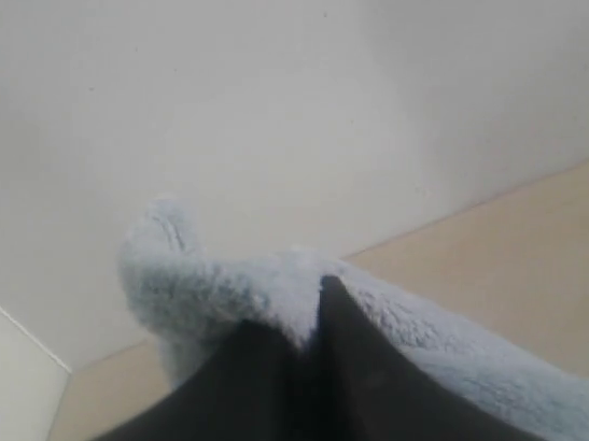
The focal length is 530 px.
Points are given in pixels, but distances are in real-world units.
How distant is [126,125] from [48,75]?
84mm

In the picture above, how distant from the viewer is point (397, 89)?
552 millimetres

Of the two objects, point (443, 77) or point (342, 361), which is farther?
point (443, 77)

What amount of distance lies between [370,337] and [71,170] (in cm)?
55.6

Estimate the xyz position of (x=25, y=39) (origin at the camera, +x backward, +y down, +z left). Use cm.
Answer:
(-49.3, -16.9, 25.0)

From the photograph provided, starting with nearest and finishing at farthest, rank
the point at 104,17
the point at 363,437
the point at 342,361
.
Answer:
the point at 363,437, the point at 342,361, the point at 104,17

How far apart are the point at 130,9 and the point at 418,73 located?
0.29 meters

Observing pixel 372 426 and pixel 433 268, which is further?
pixel 433 268

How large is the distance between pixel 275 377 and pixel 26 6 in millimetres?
513

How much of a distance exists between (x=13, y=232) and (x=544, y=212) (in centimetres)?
60.2

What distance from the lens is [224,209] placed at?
623mm

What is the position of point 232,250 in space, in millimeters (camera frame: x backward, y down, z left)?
(-661, 37, 78)

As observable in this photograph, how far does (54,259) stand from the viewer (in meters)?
0.65

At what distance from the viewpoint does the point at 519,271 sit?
1.791ft

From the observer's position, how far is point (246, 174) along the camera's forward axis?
1.962 feet

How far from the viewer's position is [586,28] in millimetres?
529

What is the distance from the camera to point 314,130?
57.3cm

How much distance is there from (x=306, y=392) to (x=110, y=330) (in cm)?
67.9

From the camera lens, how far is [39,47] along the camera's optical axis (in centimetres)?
49.9

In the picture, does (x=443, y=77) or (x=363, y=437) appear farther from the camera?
(x=443, y=77)

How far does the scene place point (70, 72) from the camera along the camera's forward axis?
0.52 m

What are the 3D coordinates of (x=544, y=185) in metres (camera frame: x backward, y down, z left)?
(-0.625, -0.041, -0.295)

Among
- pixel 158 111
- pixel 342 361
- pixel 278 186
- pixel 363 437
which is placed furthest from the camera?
pixel 278 186
